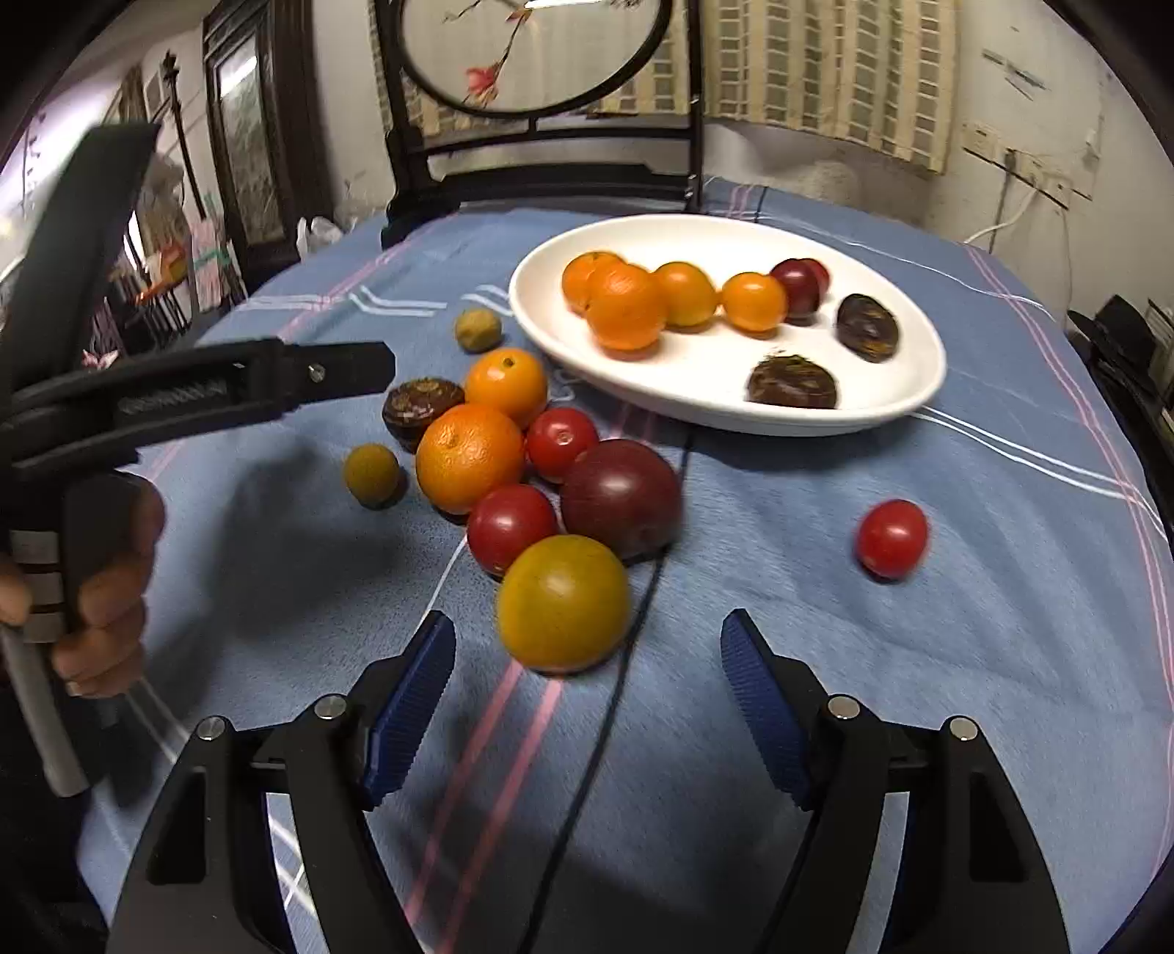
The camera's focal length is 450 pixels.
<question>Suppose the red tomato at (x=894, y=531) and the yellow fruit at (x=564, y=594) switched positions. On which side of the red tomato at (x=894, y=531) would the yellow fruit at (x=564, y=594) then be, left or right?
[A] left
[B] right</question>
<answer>[B] right</answer>
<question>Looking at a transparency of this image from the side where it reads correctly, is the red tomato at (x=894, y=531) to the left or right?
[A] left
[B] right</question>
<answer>[B] right</answer>
